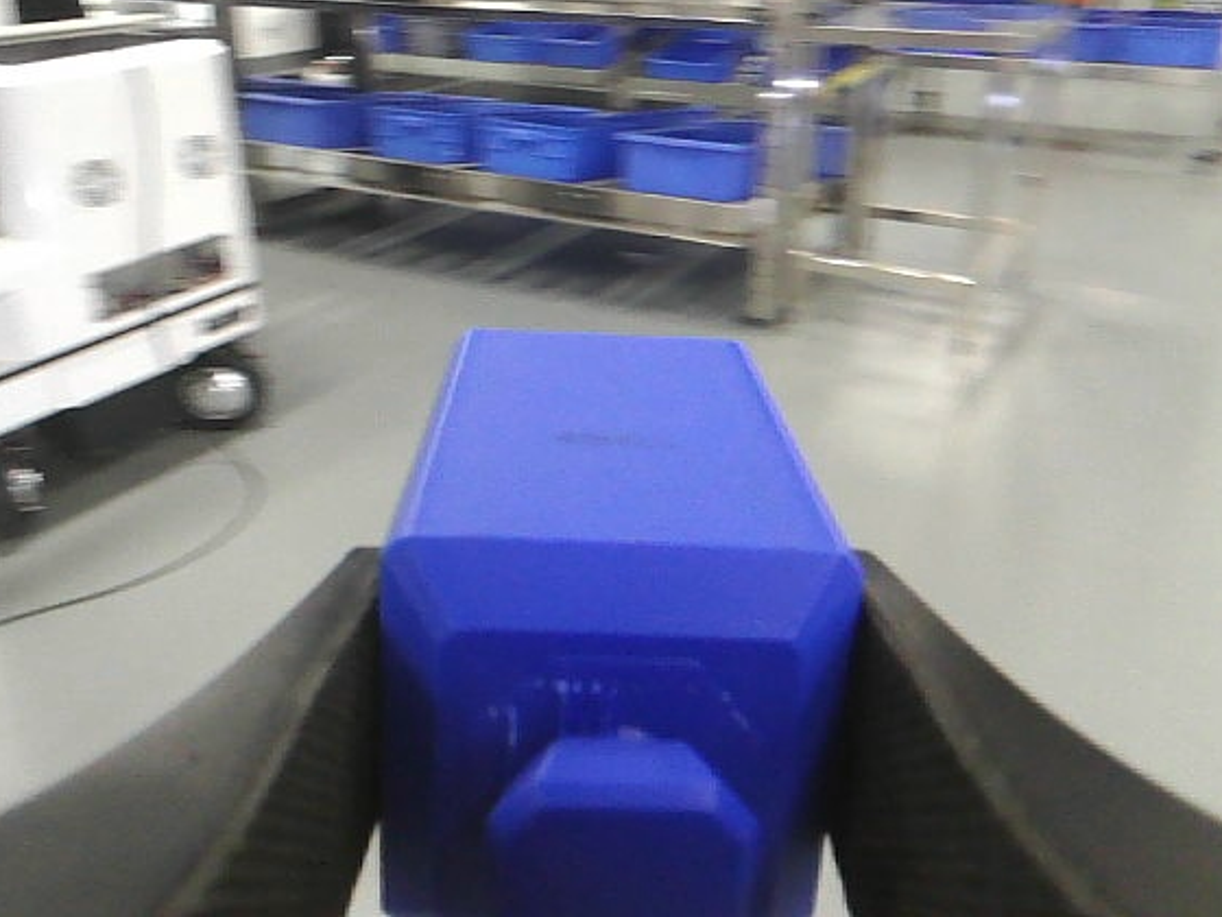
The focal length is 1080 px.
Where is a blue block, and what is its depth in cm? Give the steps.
Location: (614, 527)
Opposite edges: (382, 623), (856, 623)
Apparent span = 856 - 382 = 474 px
True span ≈ 4.8 cm
Distance = focal length * true span / apparent span = 1080 * 4.8 / 474 = 10.9 cm
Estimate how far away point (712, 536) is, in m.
0.112
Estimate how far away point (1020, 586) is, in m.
1.836
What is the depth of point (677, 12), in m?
2.634
